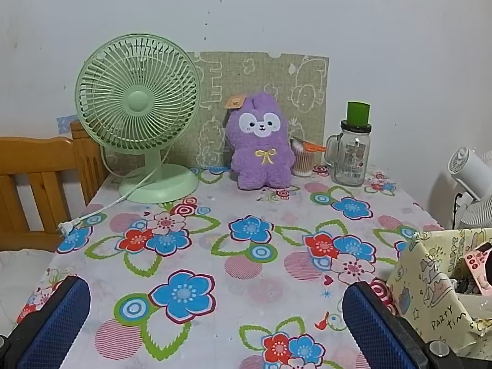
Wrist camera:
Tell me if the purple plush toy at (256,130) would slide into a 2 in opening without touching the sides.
no
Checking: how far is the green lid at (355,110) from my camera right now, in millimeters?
approximately 588 mm
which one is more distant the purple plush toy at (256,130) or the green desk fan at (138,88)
the purple plush toy
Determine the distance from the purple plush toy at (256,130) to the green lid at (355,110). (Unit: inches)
approximately 8.8 in
